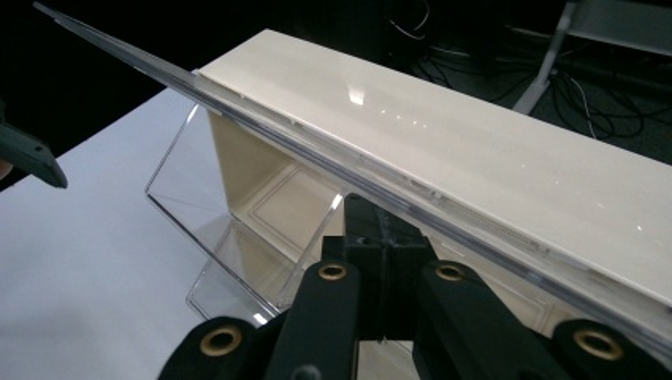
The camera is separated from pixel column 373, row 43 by 57 in.
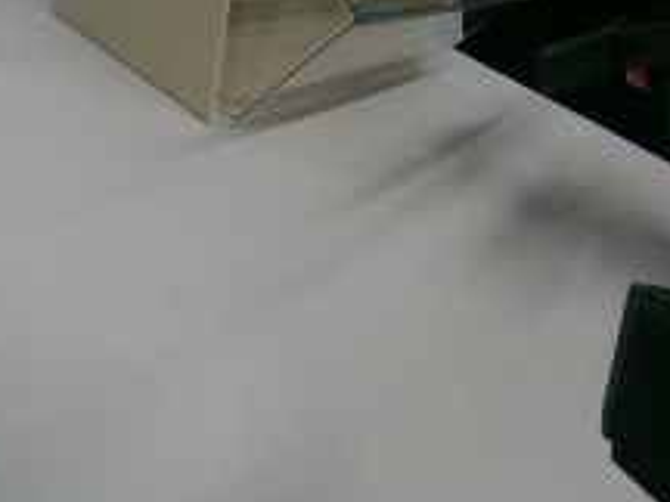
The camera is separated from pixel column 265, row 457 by 8 in.
